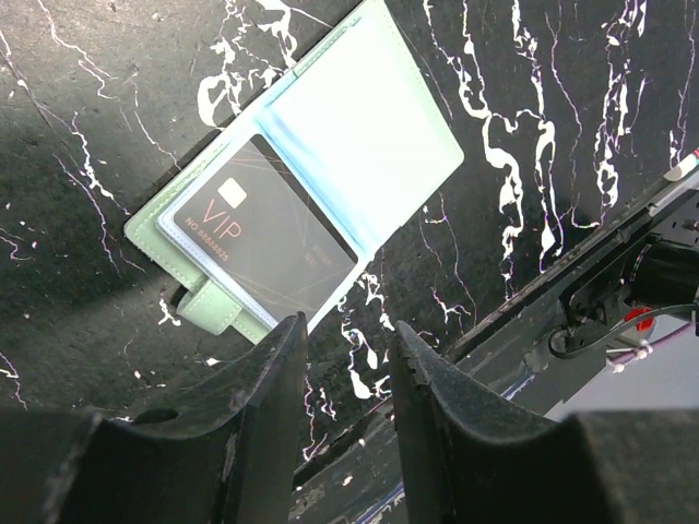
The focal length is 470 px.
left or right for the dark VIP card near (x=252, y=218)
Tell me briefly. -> Left, that's it.
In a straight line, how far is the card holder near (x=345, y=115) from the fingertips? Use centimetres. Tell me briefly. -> Looks like 11.6 cm.
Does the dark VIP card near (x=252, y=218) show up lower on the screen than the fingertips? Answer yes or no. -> No.
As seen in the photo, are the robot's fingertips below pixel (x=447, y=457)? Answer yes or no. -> No.
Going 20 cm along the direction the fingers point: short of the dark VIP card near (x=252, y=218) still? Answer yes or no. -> no
